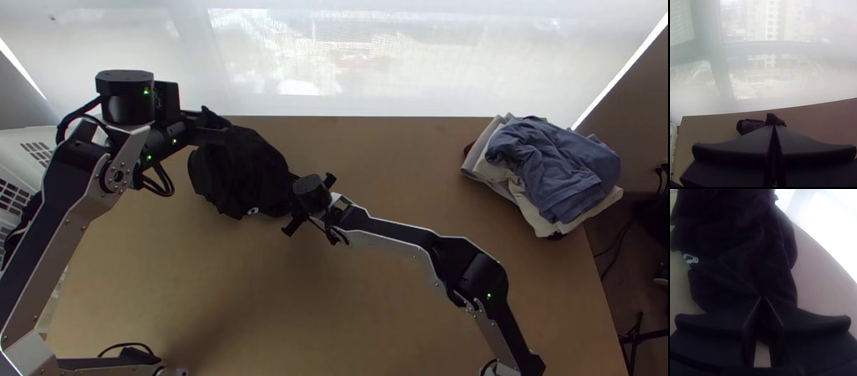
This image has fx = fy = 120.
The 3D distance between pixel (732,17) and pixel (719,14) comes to 6.6 centimetres.
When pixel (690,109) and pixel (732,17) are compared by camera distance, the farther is pixel (690,109).
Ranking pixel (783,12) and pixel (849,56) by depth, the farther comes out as pixel (849,56).
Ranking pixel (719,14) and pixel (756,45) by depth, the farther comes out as pixel (756,45).
